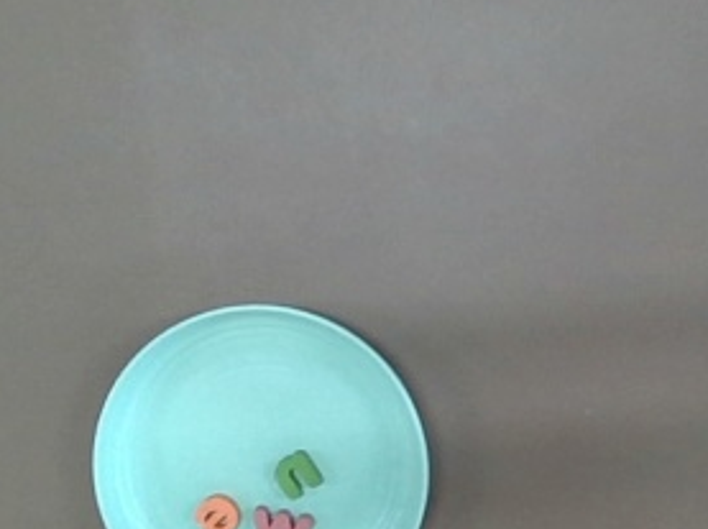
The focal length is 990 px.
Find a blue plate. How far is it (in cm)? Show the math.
Position in the image: (261, 458)
Edge pixels: (95, 468), (428, 468)
Size in pixels = 428 - 95 = 333 px
True size ≈ 19.8 cm
Depth = focal length × true size / size in pixels = 990 × 19.8 / 333 = 58.9 cm
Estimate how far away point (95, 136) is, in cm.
58.8
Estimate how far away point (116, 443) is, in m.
0.590
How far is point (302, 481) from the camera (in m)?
0.598
